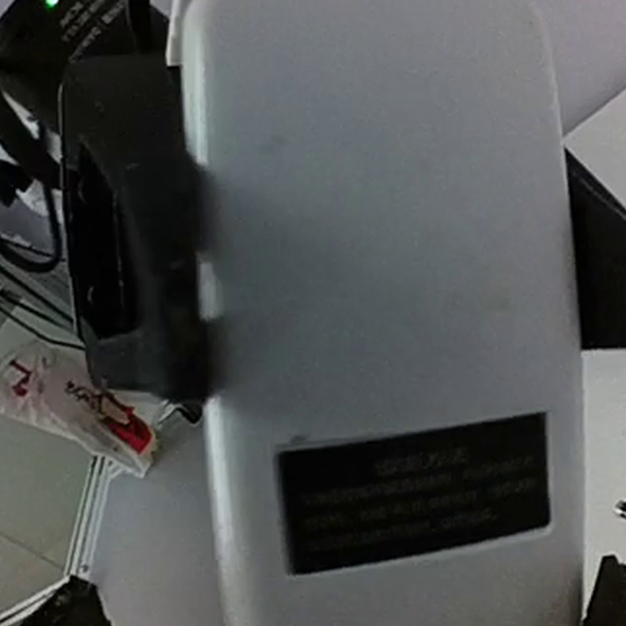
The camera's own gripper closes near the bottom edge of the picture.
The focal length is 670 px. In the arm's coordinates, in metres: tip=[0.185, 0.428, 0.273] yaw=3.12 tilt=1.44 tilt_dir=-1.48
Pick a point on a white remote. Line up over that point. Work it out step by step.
White remote: pixel (378, 243)
Where the gripper would land: (339, 622)
Error right in the image ~ 0.038 m
Error up in the image ~ 0.025 m
Image right, in the arm's axes = (cos(yaw), sin(yaw)) = (cos(3.12), sin(3.12)) = (-1.000, 0.022)
Image up, in the arm's axes = (-sin(yaw), cos(yaw)) = (-0.022, -1.000)
Move = error right * image right + error up * image up = 0.038 * (-1.000, 0.022) + 0.025 * (-0.022, -1.000) = (-0.039, -0.024) m
New position = tip + move = (0.185, 0.428) + (-0.039, -0.024) = (0.146, 0.404) m
Length of the move = sqrt((-0.039)**2 + (-0.024)**2) = 0.046 m
Lined up already (within 0.02 m)? 0.046 >= 0.02, so no
